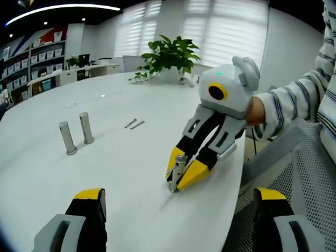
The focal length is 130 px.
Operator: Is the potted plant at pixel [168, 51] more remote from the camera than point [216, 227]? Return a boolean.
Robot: true
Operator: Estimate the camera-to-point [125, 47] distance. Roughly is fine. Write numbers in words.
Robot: three hundred twenty-three centimetres
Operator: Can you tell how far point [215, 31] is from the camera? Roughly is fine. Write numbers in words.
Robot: one hundred eighty-seven centimetres
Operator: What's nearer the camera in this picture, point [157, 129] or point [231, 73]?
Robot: point [231, 73]
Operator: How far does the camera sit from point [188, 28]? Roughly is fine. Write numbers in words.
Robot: two hundred eleven centimetres
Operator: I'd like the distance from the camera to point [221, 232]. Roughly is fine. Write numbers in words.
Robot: twelve centimetres
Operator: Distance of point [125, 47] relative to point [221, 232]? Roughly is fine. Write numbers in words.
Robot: four hundred nineteen centimetres
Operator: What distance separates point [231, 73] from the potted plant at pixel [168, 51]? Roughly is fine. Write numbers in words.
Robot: seventy-three centimetres
